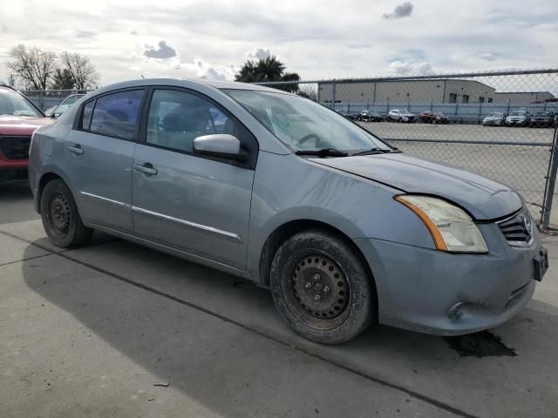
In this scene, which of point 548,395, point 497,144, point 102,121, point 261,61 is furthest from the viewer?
point 261,61

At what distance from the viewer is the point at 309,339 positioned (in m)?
2.97

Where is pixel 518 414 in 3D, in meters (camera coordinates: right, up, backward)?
(1.20, -1.03, -2.32)

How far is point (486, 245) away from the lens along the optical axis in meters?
2.55

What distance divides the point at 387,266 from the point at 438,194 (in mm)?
515

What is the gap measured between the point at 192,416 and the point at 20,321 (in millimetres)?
1620

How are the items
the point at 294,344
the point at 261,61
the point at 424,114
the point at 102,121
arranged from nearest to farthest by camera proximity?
the point at 294,344
the point at 102,121
the point at 424,114
the point at 261,61

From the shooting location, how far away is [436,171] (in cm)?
308

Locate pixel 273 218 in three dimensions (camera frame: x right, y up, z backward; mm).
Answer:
(-36, -59, -2980)

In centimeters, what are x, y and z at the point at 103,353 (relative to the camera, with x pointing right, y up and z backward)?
(-105, -86, -276)

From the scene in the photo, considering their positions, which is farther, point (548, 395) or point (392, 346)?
point (392, 346)

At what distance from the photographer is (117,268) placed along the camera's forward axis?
4.18m

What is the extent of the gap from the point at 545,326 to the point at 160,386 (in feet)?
8.80

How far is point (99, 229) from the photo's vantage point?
14.1 feet

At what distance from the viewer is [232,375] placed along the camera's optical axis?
8.48 ft

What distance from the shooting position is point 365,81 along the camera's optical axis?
21.0ft

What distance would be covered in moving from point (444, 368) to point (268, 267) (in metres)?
1.25

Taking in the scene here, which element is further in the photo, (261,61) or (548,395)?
(261,61)

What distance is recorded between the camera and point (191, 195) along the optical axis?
3379 millimetres

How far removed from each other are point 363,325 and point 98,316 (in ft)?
5.97

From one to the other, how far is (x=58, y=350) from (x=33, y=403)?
0.51 metres

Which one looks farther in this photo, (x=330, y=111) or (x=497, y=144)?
(x=497, y=144)

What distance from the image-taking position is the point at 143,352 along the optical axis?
2.80m
